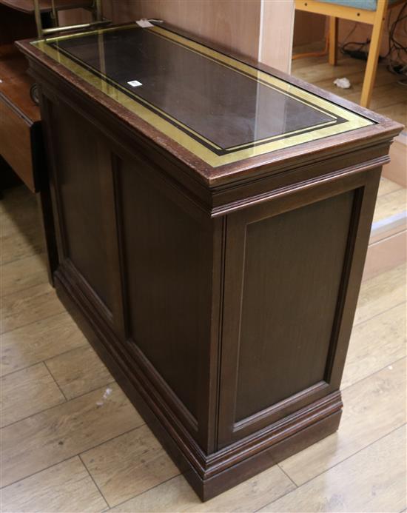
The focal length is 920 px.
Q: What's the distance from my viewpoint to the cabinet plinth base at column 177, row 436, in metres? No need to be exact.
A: 2.1m.
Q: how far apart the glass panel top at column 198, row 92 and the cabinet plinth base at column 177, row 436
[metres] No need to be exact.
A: 0.8m.
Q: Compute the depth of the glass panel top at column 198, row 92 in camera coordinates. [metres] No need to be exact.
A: 2.0m.
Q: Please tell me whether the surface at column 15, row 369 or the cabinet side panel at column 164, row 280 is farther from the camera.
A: The surface at column 15, row 369.
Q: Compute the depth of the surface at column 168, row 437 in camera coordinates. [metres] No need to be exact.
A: 2.2m.
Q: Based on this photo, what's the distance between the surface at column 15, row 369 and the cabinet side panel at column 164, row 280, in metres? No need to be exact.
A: 0.6m.
